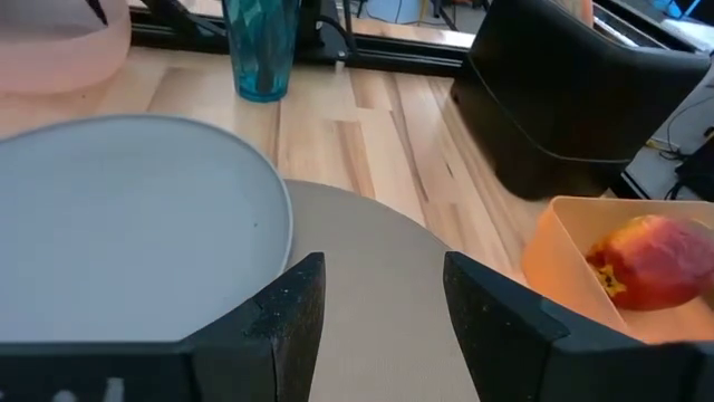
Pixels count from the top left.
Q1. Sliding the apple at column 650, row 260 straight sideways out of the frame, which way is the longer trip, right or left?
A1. Left

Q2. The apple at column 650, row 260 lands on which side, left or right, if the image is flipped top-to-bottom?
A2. Right

